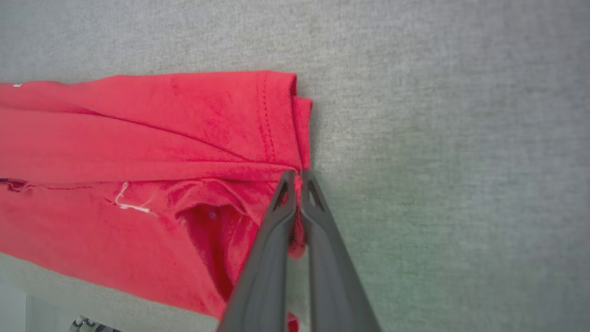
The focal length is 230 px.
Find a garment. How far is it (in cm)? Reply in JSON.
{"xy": [148, 158], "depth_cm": 13.6}
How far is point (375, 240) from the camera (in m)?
0.105
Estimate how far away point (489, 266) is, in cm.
9.3
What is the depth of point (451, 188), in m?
0.096
